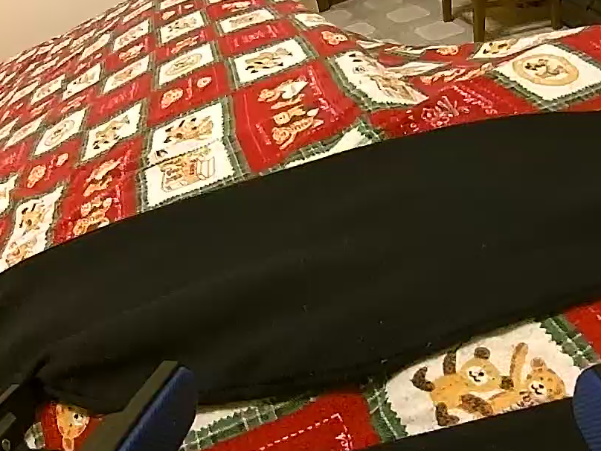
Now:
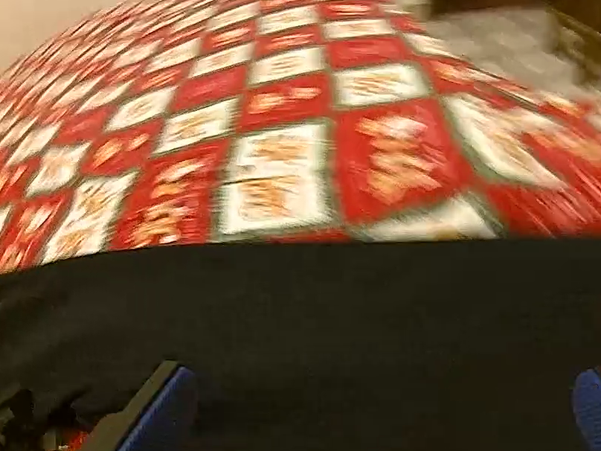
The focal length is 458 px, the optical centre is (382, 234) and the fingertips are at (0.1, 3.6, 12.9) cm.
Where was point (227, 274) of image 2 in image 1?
[157, 233]
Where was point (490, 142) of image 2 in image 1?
[371, 82]
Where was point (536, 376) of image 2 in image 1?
[432, 242]
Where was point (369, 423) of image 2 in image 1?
[292, 314]
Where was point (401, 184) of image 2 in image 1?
[296, 132]
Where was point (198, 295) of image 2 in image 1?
[135, 256]
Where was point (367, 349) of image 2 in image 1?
[281, 255]
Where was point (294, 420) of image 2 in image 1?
[229, 329]
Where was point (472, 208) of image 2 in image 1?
[358, 132]
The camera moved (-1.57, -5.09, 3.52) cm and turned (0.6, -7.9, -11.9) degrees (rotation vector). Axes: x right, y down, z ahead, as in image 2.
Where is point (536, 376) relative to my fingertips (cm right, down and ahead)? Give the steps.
In image 1: (432, 242)
Lens distortion: too large to triangulate
Estimated depth ≈ 19.3 cm
Right of the camera ≈ 7.0 cm
Down from the camera ≈ 6.5 cm
Offset = (right, down, depth) - fingertips = (7.0, 6.5, 19.3) - (0.1, 3.6, 12.9) = (6.9, 2.9, 6.4) cm
Between the fingers? no
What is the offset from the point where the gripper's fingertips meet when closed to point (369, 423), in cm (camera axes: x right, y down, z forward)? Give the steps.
In image 1: (292, 314)
Lens distortion: too large to triangulate
Estimated depth ≈ 19.2 cm
Right of the camera ≈ -0.6 cm
Down from the camera ≈ 8.5 cm
Offset = (right, down, depth) - fingertips = (-0.6, 8.5, 19.2) - (0.1, 3.6, 12.9) = (-0.7, 4.9, 6.3) cm
Between the fingers? no
